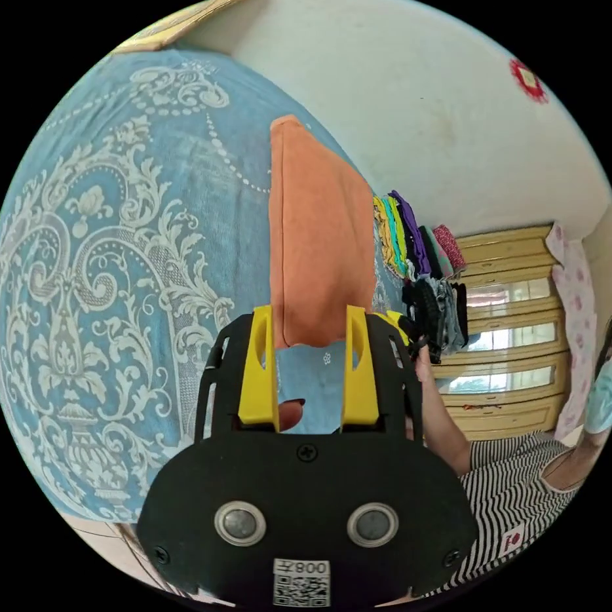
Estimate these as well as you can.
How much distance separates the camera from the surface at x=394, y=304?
Looks like 102.6 cm.
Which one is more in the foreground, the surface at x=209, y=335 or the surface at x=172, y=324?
Going with the surface at x=172, y=324.
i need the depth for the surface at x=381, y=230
Close to 95.7 cm.
